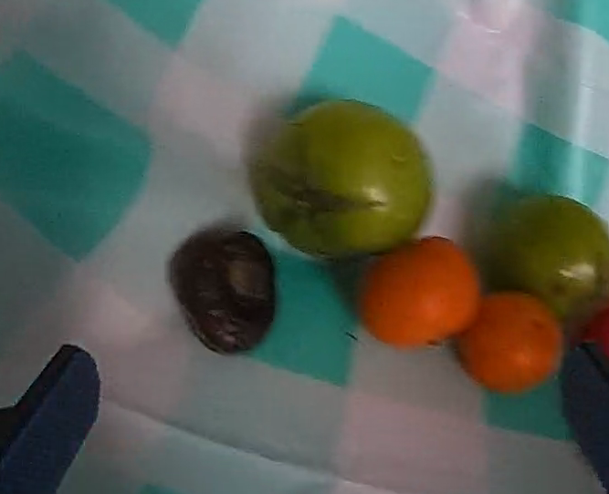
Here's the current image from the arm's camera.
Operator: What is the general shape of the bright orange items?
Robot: Round, roughly spherical
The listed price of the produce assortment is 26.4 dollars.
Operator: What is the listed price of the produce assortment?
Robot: 26.4 dollars
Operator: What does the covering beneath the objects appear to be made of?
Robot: Fabric or plastic sheeting
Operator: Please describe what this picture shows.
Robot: The picture shows two green and two orange rounded items, a dark brown wrinkled object and part of a red item on a checked covering, with dark gripper tips at the lower edges.
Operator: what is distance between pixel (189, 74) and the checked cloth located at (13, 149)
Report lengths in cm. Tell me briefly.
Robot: Approximately 10.4 centimeters.
